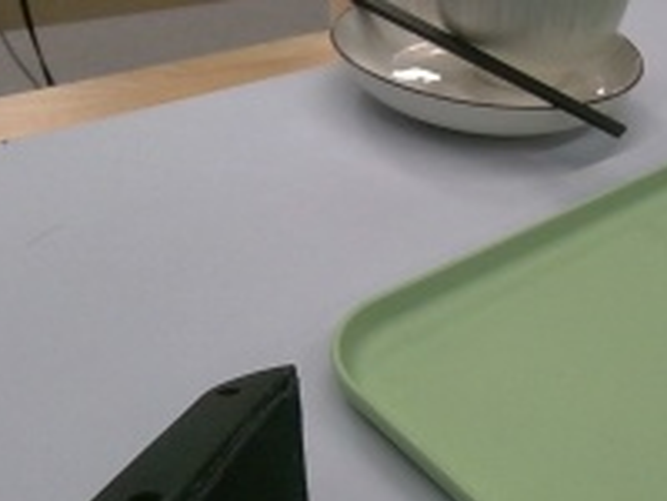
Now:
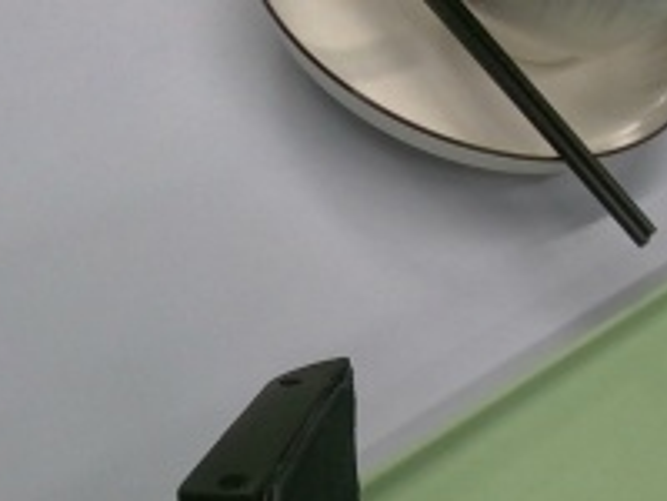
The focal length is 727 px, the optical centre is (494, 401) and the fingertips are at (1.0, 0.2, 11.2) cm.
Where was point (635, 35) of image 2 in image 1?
[592, 50]
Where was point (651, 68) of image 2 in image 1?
[610, 71]
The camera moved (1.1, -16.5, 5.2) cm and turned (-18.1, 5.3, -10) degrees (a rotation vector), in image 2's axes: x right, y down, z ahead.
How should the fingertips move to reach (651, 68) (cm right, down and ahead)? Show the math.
Match in image 1: (610, 71)
Lens distortion: small
With the camera's turn undone = (610, 71) rotated by (18.1, -5.3, 10) degrees = (650, -227)
Shift in y = -227 − 68 = -295 px
Pixels from centre = -227 − 401 = -628 px
Depth = (focal length × move down − pixels from centre × move ahead) ÷ shift = (727 × (-16.5) − (-628) × 5.2) ÷ (-295) = (-11995.5 − (-3265.6)) ÷ (-295) = -8729.9 ÷ (-295) = 29.6 cm
Right of the camera = (x − centre x) × depth ÷ focal length = (651 − 494) × 29.6 ÷ 727 = 6.4 cm
Down from the camera = (y − centre y) × depth ÷ focal length = (68 − 401) × 29.6 ÷ 727 = -13.6 cm
Offset = (right, down, depth) − fingertips = (6.4, -13.6, 29.6) − (1.0, 0.2, 11.2) = (5.4, -13.8, 18.4) cm
Between the fingers? no
